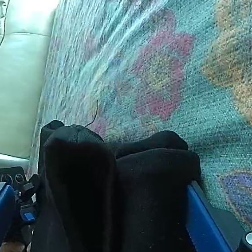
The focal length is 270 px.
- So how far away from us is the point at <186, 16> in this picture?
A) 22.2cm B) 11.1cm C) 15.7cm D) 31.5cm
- C)
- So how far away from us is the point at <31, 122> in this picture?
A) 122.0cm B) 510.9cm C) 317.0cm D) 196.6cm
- A)
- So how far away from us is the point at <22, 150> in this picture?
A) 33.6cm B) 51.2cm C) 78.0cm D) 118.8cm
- D)
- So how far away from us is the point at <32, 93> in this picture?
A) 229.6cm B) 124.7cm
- B)
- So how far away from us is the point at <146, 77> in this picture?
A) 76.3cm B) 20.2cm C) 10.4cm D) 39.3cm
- B)
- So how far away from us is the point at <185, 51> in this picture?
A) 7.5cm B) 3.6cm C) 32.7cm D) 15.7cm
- D)
